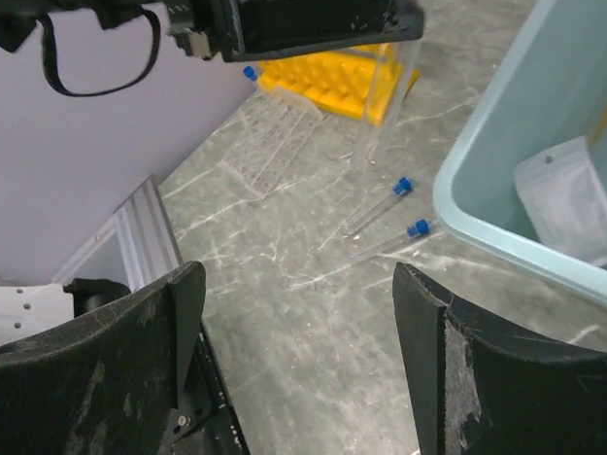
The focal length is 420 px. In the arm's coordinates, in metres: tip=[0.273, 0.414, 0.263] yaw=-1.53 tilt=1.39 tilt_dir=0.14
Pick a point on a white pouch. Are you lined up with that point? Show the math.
White pouch: at (559, 188)
Going straight down, the gripper lands at: (460, 369)
Offset right in the image ≈ 0.103 m
Offset up in the image ≈ 0.115 m
Image right, in the arm's axes = (cos(yaw), sin(yaw)) = (cos(-1.53), sin(-1.53)) = (0.041, -0.999)
Image up, in the arm's axes = (-sin(yaw), cos(yaw)) = (0.999, 0.041)
Move = offset right × image right + offset up × image up = 0.103 × (0.041, -0.999) + 0.115 × (0.999, 0.041) = (0.119, -0.098) m
Target = tip + move = (0.273, 0.414) + (0.119, -0.098) = (0.392, 0.316) m
Distance to move = √(0.119² + (-0.098)²) = 0.154 m
Lined up (within 0.02 m)? 0.154 ≥ 0.02, so no
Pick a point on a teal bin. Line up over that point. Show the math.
Teal bin: at (599, 32)
Going straight down, the gripper lands at: (460, 369)
Offset right in the image ≈ 0.157 m
Offset up in the image ≈ 0.220 m
Image right, in the arm's axes = (cos(yaw), sin(yaw)) = (cos(-1.53), sin(-1.53)) = (0.041, -0.999)
Image up, in the arm's axes = (-sin(yaw), cos(yaw)) = (0.999, 0.041)
Move = offset right × image right + offset up × image up = 0.157 × (0.041, -0.999) + 0.220 × (0.999, 0.041) = (0.226, -0.148) m
Target = tip + move = (0.273, 0.414) + (0.226, -0.148) = (0.499, 0.266) m
Distance to move = √(0.226² + (-0.148)²) = 0.270 m
Lined up before the move (within 0.02 m)? 0.270 ≥ 0.02, so no
